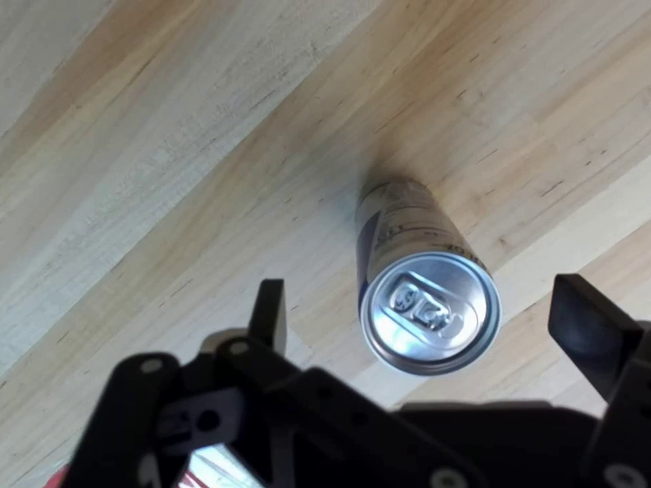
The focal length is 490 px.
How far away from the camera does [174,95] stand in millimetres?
291

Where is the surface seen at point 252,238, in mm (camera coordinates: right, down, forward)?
(-47, -4, 318)

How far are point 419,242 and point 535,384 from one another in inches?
8.53

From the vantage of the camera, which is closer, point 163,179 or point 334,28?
point 334,28

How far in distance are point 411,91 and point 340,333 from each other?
0.162 m

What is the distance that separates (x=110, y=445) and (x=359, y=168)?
23.8 centimetres

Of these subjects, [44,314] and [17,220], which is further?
[44,314]

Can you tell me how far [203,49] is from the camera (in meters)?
0.282

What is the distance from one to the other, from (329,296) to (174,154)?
0.436ft

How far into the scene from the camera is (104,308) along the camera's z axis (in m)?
0.338

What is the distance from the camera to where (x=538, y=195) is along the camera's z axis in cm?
30.1

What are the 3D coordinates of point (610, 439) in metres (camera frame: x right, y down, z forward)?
(0.043, 0.030, 0.076)

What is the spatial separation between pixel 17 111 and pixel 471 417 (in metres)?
0.317

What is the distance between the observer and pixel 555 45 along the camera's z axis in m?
0.273

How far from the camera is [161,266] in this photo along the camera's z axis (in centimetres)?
32.7

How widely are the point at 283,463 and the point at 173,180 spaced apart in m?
0.243

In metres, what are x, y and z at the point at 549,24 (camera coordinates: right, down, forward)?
(0.123, -0.120, 0.270)

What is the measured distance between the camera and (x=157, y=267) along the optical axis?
0.327m

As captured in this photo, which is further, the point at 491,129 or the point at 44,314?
the point at 44,314

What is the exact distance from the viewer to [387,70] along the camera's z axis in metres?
0.281

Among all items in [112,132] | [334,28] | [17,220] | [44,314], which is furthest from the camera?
[44,314]

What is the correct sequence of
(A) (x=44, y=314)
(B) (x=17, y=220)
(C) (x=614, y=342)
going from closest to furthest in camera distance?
(C) (x=614, y=342)
(B) (x=17, y=220)
(A) (x=44, y=314)

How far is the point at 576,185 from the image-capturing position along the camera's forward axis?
298mm
